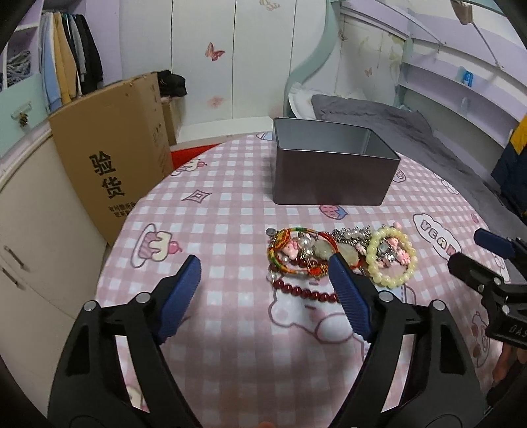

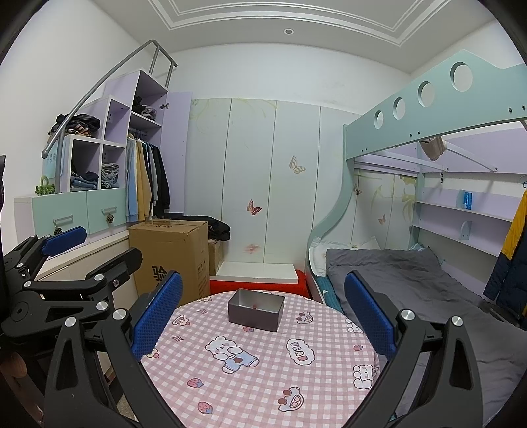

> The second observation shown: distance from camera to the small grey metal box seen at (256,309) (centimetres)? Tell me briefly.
Close to 48.7 centimeters.
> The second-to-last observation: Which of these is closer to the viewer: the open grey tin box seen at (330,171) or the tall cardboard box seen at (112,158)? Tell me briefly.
The nearer one is the open grey tin box.
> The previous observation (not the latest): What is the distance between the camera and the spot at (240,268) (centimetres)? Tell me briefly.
Around 16.2 centimeters.
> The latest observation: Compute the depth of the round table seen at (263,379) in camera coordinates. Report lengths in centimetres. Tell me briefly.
31.8 centimeters from the camera.
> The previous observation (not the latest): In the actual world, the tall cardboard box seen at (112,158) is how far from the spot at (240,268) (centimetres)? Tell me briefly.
My estimate is 73.8 centimeters.
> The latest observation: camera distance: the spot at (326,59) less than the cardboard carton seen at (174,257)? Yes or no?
No.
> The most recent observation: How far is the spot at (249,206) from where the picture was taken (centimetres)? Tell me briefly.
172.4 centimeters.
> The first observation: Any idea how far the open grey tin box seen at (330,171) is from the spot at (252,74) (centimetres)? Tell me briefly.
Roughly 127.5 centimeters.
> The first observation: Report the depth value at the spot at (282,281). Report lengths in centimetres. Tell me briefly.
Around 14.9 centimeters.
